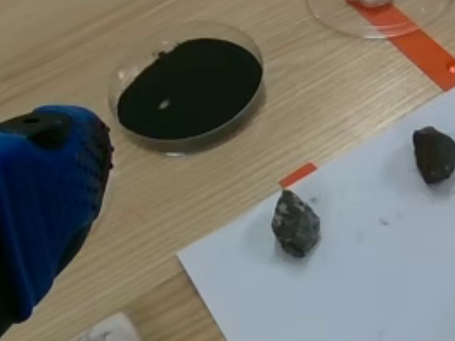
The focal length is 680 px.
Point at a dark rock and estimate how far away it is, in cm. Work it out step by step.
Pixel: (436, 149)
Edge pixels: (432, 126), (440, 182)
Size in pixels = √((440 − 432)² + (182 − 126)²) = 57 px
Physical size ≈ 2.7 cm
Distance from the camera = focal length × physical size / size in pixels = 680 × 2.7 / 57 = 32.2 cm
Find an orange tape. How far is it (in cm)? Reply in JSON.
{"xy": [417, 45], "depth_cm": 38.6}
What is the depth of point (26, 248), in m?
0.094
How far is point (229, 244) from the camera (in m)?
0.320
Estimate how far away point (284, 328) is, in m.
0.292
